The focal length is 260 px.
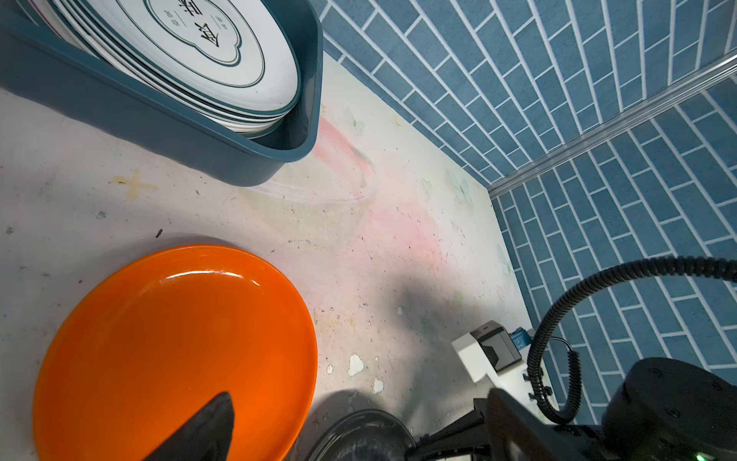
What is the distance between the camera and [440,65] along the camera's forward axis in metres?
0.501

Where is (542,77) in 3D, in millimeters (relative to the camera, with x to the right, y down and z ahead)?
(390, -346, 547)

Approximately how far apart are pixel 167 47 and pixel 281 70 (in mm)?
106

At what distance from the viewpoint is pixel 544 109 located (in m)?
0.622

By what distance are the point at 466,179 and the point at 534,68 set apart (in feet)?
0.855

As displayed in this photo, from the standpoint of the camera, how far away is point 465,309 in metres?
0.455

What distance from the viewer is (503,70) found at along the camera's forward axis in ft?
1.717

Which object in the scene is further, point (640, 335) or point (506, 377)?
point (640, 335)

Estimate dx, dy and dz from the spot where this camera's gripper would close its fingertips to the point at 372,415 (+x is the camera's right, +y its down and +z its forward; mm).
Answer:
(14, 88, 142)

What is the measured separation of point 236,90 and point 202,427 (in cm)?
24.6

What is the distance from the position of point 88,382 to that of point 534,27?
0.707 meters

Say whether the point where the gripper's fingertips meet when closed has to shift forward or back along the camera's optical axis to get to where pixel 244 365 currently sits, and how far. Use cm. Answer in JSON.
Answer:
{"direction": "forward", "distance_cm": 9.3}

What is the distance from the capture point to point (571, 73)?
0.545m

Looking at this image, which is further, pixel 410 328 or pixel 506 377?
pixel 410 328

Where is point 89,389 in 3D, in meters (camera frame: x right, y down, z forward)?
(-0.138, 0.065, 0.131)

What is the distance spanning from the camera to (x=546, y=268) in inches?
29.20

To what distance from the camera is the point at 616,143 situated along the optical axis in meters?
0.679

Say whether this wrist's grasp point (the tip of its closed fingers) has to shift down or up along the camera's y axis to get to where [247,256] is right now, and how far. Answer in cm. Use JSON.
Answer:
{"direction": "up", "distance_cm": 4.8}

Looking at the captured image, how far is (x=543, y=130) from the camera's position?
68.3 centimetres

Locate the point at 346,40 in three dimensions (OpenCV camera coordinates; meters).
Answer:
(-0.022, -0.342, 0.446)

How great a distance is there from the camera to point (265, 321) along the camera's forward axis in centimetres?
20.6

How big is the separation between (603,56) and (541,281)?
0.502m

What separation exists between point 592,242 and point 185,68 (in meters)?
0.894

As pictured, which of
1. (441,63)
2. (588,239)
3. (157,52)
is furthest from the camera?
(588,239)

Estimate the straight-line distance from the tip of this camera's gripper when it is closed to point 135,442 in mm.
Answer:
135

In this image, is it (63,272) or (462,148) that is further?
(462,148)

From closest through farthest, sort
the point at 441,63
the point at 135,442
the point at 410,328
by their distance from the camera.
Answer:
the point at 135,442, the point at 410,328, the point at 441,63
